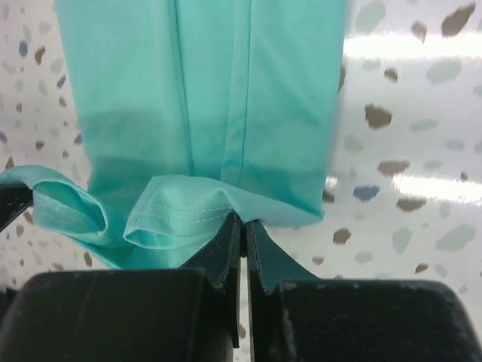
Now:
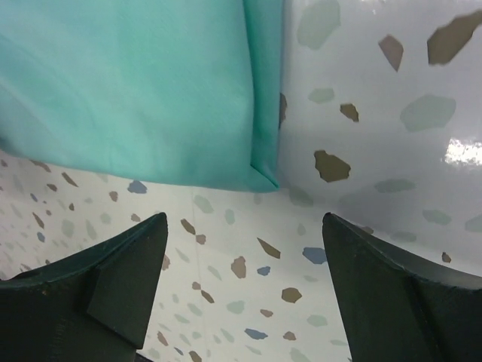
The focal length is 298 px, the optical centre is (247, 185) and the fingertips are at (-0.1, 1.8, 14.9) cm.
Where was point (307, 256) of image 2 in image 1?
[357, 195]
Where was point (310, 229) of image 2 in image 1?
[360, 171]
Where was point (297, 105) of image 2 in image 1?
[353, 74]
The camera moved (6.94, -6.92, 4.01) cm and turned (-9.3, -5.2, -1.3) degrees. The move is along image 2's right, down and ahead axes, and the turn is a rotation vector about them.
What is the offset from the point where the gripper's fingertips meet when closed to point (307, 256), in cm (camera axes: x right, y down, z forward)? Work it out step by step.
Same point in image 1: (357, 195)
Lens distortion: small
With the camera's turn undone = (357, 195) rotated by (9.3, 5.2, 1.3) degrees = (390, 149)
Parallax in y = 149 - 256 = -107 px
Pixels from centre = 149 - 185 = -36 px
Depth = (focal length * move down - pixels from centre * move ahead) / parallax = (298 * (-6.92) - (-36) * 4.01) / (-107) = (-2062.16 - (-144.36)) / (-107) = -1917.8 / (-107) = 17.9 cm
Right of the camera = (x - centre x) * depth / focal length = (307 - 247) * 17.9 / 298 = 3.6 cm
Down from the camera = (y - centre y) * depth / focal length = (256 - 185) * 17.9 / 298 = 4.3 cm
From the fingertips = (right, down, depth) - fingertips = (3.6, 4.3, 17.9) - (-0.1, 1.8, 14.9) = (3.7, 2.5, 3.0) cm
Would the fingertips close on that exact spot? no
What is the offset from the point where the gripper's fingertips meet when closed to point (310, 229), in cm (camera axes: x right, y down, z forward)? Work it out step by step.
Same point in image 1: (360, 171)
Lens distortion: small
With the camera's turn undone = (360, 171) rotated by (9.3, 5.2, 1.3) degrees = (396, 123)
Parallax in y = 123 - 229 = -106 px
Pixels from centre = 123 - 185 = -62 px
Depth = (focal length * move down - pixels from centre * move ahead) / parallax = (298 * (-6.92) - (-62) * 4.01) / (-106) = (-2062.16 - (-248.62)) / (-106) = -1813.54 / (-106) = 17.1 cm
Right of the camera = (x - centre x) * depth / focal length = (310 - 247) * 17.1 / 298 = 3.6 cm
Down from the camera = (y - centre y) * depth / focal length = (229 - 185) * 17.1 / 298 = 2.5 cm
From the fingertips = (right, down, depth) - fingertips = (3.6, 2.5, 17.1) - (-0.1, 1.8, 14.9) = (3.7, 0.7, 2.2) cm
Would the fingertips close on that exact spot? no
